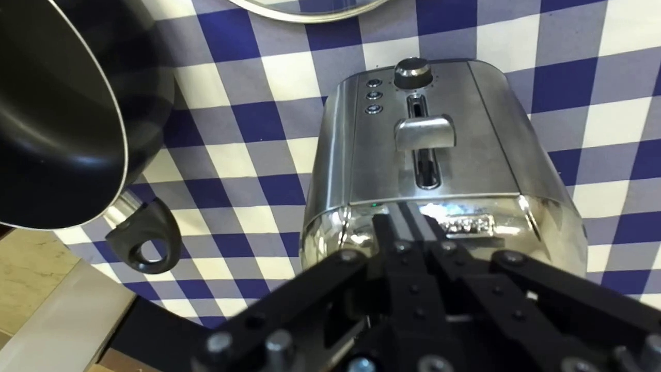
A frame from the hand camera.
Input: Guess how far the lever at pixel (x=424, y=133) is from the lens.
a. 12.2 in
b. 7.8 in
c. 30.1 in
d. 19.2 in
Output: b
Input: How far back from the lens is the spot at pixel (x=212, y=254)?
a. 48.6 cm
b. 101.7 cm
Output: a
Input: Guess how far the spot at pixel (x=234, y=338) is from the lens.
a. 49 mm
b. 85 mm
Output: b
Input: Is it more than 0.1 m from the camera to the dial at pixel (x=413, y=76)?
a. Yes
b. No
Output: a
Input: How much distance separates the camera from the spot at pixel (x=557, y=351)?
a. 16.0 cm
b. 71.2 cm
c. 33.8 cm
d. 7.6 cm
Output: d
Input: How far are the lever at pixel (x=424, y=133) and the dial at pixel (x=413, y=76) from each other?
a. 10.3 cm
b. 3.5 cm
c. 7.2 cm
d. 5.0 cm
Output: c
